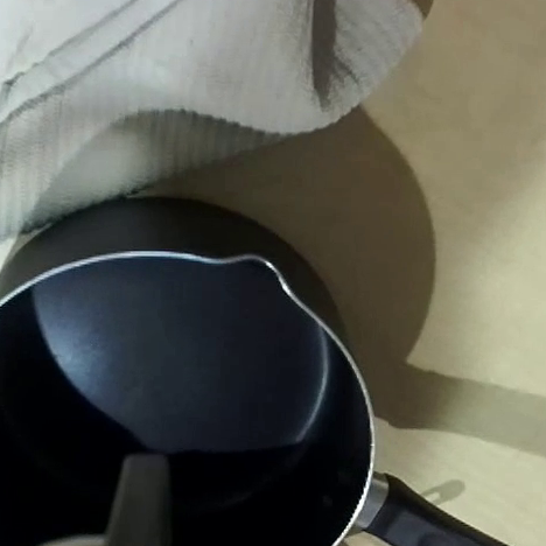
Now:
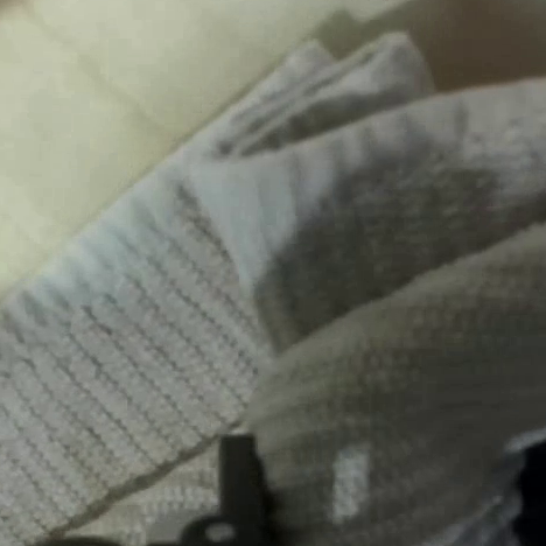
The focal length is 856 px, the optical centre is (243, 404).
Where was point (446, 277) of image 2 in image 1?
out of view
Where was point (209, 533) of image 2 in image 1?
on the gripper
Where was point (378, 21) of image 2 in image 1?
out of view
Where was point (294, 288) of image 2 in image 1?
out of view
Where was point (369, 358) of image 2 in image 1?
out of view
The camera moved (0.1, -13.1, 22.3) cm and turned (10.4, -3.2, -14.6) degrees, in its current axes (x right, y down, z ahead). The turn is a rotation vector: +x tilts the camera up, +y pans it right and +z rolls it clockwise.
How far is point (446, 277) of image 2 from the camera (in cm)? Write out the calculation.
Match in image 1: out of view, so can't triangulate
Depth ≈ 14.2 cm
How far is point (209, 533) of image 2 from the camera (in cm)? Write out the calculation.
Match in image 1: it moves with the camera, so can't triangulate
Depth ≈ 12.5 cm
